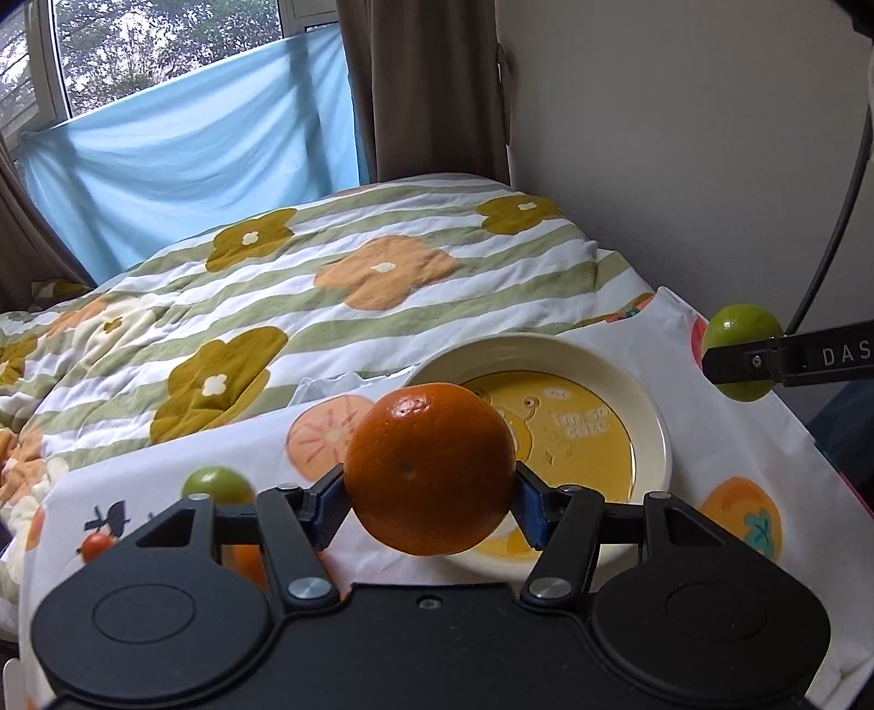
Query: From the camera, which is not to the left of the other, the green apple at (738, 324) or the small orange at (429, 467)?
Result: the green apple
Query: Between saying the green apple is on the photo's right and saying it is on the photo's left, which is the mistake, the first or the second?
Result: the second
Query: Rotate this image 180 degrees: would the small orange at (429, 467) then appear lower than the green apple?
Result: no
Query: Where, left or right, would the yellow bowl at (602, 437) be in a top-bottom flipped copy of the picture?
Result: right
